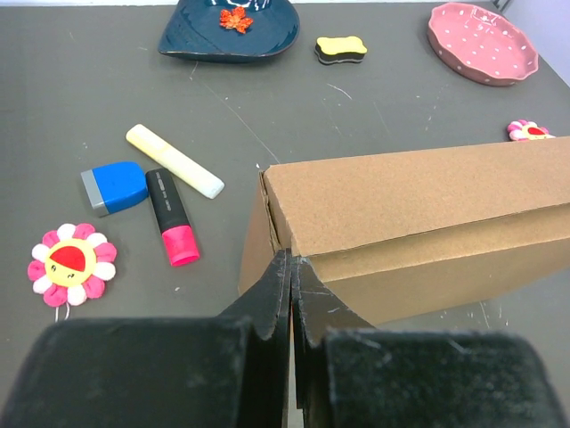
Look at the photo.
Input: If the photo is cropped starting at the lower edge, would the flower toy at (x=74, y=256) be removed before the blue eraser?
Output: Yes.
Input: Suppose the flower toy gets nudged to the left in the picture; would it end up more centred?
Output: No.
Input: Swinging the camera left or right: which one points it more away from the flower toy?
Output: Right.
